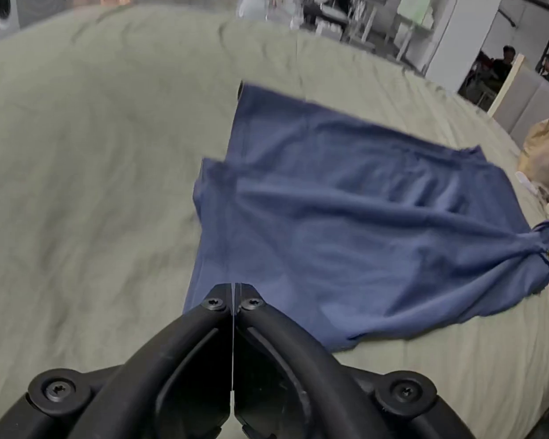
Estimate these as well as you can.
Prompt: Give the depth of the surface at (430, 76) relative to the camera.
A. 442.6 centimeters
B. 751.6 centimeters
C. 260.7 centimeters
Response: C

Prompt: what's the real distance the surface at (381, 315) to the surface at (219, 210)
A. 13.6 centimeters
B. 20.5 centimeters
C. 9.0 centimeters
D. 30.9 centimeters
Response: A

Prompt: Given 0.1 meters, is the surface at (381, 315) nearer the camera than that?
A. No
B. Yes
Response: A

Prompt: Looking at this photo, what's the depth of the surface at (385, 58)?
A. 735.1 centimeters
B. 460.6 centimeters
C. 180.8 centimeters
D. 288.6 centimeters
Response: D

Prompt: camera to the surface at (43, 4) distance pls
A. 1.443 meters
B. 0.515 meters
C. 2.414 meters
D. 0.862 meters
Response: D

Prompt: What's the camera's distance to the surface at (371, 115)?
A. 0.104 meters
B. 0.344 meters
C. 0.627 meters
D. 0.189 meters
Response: B

